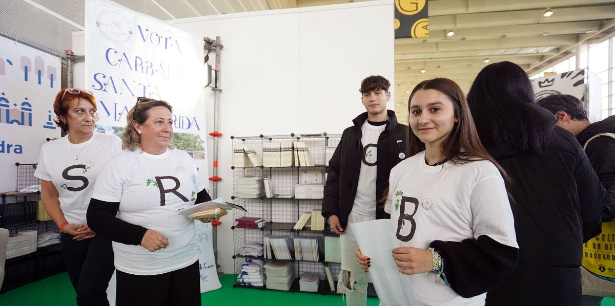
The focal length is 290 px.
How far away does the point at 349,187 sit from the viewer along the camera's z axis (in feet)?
7.05

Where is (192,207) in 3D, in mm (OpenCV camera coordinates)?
(-597, 283, 1481)

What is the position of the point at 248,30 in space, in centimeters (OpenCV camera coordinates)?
(-76, -158, 370)

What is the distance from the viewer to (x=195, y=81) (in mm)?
3225

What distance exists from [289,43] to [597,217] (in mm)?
3261

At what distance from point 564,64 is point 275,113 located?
12.8 metres

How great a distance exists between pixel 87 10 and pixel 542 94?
16.4ft

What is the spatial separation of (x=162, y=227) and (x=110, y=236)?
0.23 metres

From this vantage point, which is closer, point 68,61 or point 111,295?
point 111,295

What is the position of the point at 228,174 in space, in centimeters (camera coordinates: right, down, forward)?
(-103, 29, 374)

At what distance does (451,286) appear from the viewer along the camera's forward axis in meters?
0.95

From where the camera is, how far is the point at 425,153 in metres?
1.17

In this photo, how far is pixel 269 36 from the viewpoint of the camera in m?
3.65

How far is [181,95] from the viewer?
3086mm

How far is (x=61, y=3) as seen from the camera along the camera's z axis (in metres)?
3.45

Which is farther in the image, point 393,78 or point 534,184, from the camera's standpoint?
point 393,78

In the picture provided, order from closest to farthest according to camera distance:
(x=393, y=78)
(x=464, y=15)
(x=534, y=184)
1. (x=534, y=184)
2. (x=393, y=78)
3. (x=464, y=15)

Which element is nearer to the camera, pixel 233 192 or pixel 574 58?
pixel 233 192

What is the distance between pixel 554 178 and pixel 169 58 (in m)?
3.23

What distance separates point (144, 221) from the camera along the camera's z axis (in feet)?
4.89

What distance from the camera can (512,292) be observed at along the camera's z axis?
1090mm

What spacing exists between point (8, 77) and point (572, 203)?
16.0ft

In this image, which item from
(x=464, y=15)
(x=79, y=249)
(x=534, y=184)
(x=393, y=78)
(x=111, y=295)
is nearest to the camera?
(x=534, y=184)
